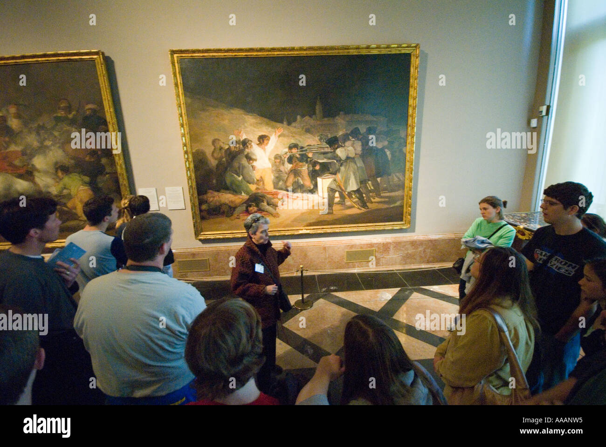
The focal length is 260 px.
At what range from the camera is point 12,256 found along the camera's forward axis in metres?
1.74

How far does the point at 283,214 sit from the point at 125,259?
303cm

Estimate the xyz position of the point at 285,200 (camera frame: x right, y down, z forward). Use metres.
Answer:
(-0.34, -0.45, 5.16)

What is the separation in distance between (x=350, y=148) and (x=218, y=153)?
247 centimetres

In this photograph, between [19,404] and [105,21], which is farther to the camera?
[105,21]

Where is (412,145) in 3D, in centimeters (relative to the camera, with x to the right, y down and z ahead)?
(211, -150, 502)

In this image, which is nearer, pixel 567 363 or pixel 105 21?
pixel 567 363

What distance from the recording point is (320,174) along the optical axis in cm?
506

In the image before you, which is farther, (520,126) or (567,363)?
(520,126)

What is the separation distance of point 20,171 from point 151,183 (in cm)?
221

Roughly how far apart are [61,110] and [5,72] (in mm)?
984

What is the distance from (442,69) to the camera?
15.8ft

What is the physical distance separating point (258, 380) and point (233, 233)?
126 inches

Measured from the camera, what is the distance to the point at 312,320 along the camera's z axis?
4016mm

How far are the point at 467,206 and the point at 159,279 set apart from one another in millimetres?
5865

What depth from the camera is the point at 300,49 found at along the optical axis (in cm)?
451

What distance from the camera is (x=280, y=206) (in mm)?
5188

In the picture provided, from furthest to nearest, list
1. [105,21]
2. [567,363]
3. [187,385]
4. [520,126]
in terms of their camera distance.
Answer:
[520,126] > [105,21] > [567,363] > [187,385]

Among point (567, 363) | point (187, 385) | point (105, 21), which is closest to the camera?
point (187, 385)

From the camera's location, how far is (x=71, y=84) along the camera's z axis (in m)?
4.40

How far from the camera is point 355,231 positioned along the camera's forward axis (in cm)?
538

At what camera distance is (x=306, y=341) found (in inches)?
140

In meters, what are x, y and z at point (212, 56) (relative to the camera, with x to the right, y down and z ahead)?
(-1.54, -2.85, 4.43)
